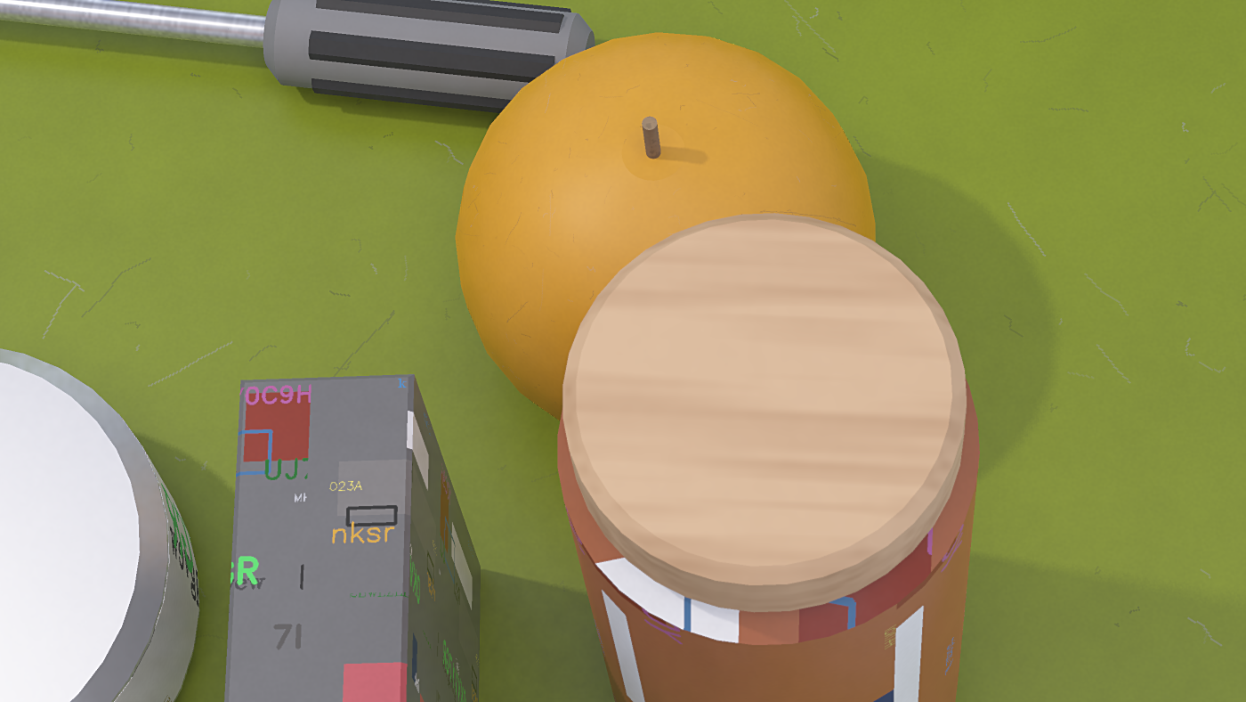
- The jar at (771, 469) or the spot at (316, 305): which one is nearer the camera?
1) the spot at (316, 305)
2) the jar at (771, 469)
- 2
- What depth would a depth sensor at the camera report for the screwdriver at (360, 42)?
1) 85.8 cm
2) 130.5 cm
3) 37.1 cm
4) 56.4 cm
- 4
- How much distance lies between the jar at (771, 469) and the screwdriver at (360, 42), point to point?
1) 35.1 cm
2) 19.1 cm
- 2
- Estimate depth: the spot at (765, 419).
1) 26.8 cm
2) 40.5 cm
- 2
- The spot at (646, 670) or the spot at (36, 165): which one is nearer the camera?
1) the spot at (646, 670)
2) the spot at (36, 165)
- 1
- What distance is the spot at (760, 483) from the camera at?
1) 61.9 cm
2) 40.1 cm
3) 16.9 cm
4) 26.0 cm
- 2
- The spot at (828, 251) to the spot at (316, 305), how far?
1) 32.4 cm
2) 17.3 cm
3) 9.3 cm
4) 4.9 cm
- 2
